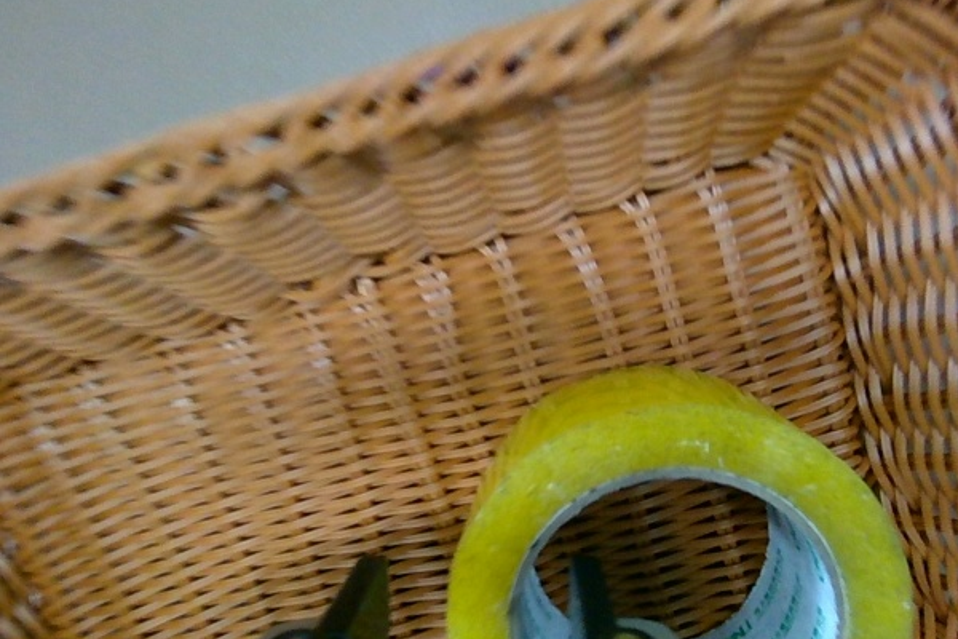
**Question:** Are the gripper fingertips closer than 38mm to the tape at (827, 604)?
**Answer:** No.

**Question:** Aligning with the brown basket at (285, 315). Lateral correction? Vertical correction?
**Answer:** Left 60mm, up 72mm.

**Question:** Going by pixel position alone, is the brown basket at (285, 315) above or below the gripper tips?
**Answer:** Above.

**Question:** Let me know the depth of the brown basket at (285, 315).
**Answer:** Approx. 188mm.

